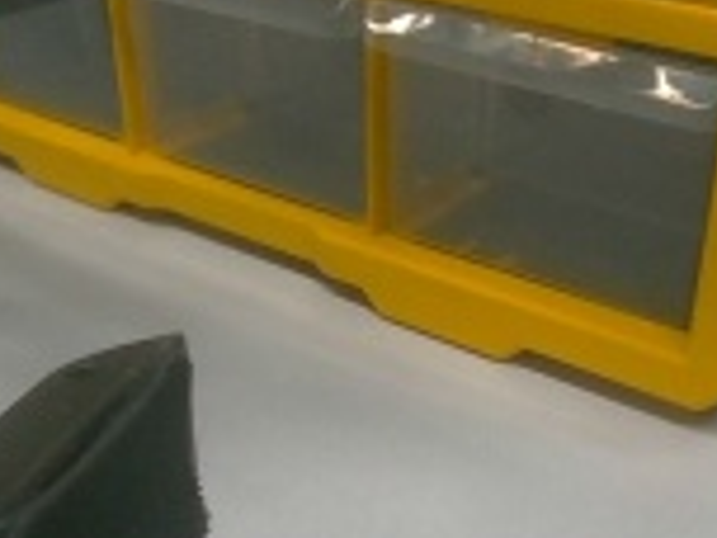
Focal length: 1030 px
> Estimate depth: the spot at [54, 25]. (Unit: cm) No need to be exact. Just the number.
43
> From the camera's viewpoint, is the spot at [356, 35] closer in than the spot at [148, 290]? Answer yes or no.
yes
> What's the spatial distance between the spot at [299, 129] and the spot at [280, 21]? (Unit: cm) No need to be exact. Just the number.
4
